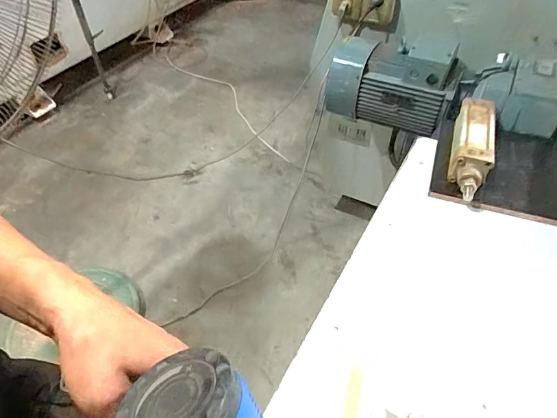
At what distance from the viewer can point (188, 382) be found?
22.5cm

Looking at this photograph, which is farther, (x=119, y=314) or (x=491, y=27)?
(x=491, y=27)

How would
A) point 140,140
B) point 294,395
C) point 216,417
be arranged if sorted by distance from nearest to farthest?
point 216,417
point 294,395
point 140,140

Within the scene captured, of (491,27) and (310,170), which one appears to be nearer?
(491,27)

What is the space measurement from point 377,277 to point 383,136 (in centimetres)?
88.1

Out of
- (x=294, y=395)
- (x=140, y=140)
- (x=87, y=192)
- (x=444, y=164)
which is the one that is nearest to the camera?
(x=294, y=395)

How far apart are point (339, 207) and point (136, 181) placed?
1075mm

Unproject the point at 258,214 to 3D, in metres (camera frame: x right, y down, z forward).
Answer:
(-0.095, 0.028, 1.889)

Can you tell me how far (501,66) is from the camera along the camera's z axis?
2.920 ft

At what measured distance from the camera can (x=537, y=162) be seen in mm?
828

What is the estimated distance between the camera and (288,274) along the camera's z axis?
5.275 ft

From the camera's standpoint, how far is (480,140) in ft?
2.42

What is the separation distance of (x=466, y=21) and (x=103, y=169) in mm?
1879

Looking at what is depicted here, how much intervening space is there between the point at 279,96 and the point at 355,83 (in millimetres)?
1580

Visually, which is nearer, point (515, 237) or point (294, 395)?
point (294, 395)

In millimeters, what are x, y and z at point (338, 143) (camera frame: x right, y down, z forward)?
(240, -263, 1578)

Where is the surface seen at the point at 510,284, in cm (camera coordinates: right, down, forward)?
(37.7, 12.2, 63.8)

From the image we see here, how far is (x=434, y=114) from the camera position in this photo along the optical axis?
0.95m

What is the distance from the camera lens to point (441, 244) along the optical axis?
2.251 feet

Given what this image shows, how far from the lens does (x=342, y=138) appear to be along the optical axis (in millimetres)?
1527

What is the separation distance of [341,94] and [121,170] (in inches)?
59.43

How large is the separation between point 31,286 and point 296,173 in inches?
67.91

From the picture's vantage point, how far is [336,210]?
1882 mm
